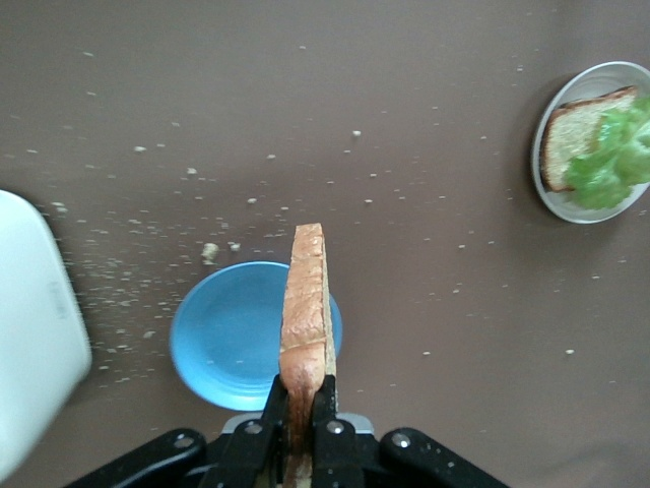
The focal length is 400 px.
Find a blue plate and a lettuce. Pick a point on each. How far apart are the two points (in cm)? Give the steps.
Blue plate: at (224, 341), depth ≈ 48.1 cm
Lettuce: at (601, 175), depth ≈ 48.0 cm
Gap across the image ≈ 50.6 cm
Depth gap = 48.1 - 48.0 = 0.1 cm
Total distance = sqrt(gap across the image^2 + depth gap^2) = sqrt(50.6^2 + 0.1^2) = 50.6 cm
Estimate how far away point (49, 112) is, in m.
0.38
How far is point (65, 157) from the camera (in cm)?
39.0
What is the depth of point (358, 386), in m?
0.55
